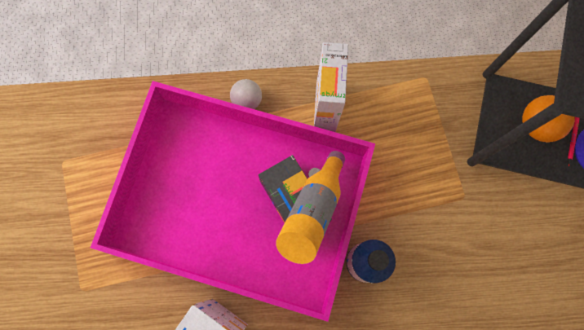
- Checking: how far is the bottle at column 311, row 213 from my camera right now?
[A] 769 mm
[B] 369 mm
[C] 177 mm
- A
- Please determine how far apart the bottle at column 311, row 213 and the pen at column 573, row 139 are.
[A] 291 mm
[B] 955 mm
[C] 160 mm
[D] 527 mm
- D
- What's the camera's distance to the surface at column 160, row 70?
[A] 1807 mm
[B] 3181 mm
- A
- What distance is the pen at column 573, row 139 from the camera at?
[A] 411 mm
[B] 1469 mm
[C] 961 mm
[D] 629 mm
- C
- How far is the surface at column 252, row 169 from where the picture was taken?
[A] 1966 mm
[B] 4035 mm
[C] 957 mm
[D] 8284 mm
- C
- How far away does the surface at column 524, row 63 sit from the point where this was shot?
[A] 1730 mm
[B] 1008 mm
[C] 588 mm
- B
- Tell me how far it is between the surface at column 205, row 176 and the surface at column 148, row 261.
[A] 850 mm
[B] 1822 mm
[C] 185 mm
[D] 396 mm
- C
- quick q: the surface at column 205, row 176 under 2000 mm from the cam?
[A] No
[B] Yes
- B
